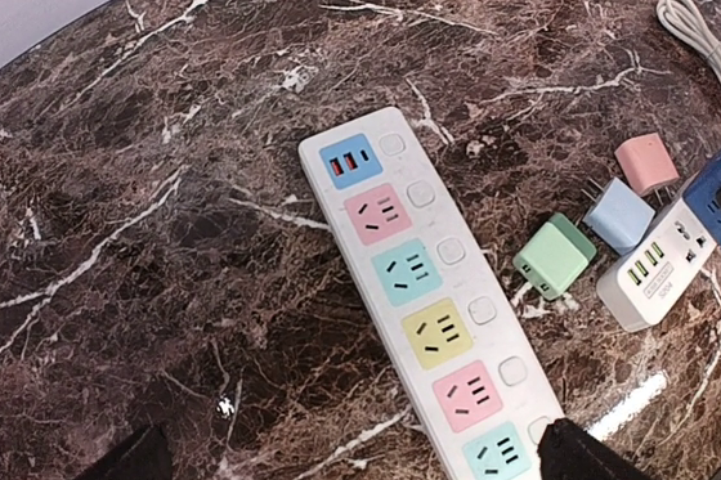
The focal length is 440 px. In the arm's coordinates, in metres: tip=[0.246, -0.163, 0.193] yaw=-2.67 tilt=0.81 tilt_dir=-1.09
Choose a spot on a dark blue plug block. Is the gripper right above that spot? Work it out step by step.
Dark blue plug block: at (715, 167)
Spot straight below the gripper: (363, 417)
Offset right in the image ≈ 0.249 m
Offset up in the image ≈ 0.134 m
Image right, in the arm's axes = (cos(yaw), sin(yaw)) = (cos(-2.67), sin(-2.67)) = (-0.891, -0.454)
Image up, in the arm's axes = (-sin(yaw), cos(yaw)) = (0.454, -0.891)
Move = offset right · image right + offset up · image up = 0.249 · (-0.891, -0.454) + 0.134 · (0.454, -0.891) = (-0.161, -0.232) m
New position = tip + move = (0.246, -0.163) + (-0.161, -0.232) = (0.085, -0.395) m
Length of the move = √((-0.161)² + (-0.232)²) = 0.282 m
Lined up (within 0.02 m)? 0.282 ≥ 0.02, so no
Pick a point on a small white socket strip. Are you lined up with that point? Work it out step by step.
Small white socket strip: at (471, 376)
Spot straight below the gripper: (363, 417)
Offset right in the image ≈ 0.064 m
Offset up in the image ≈ 0.022 m
Image right, in the arm's axes = (cos(yaw), sin(yaw)) = (cos(-2.67), sin(-2.67)) = (-0.891, -0.454)
Image up, in the arm's axes = (-sin(yaw), cos(yaw)) = (0.454, -0.891)
Move = offset right · image right + offset up · image up = 0.064 · (-0.891, -0.454) + 0.022 · (0.454, -0.891) = (-0.047, -0.049) m
New position = tip + move = (0.246, -0.163) + (-0.047, -0.049) = (0.199, -0.212) m
Length of the move = √((-0.047)² + (-0.049)²) = 0.068 m
Lined up (within 0.02 m)? 0.068 ≥ 0.02, so no
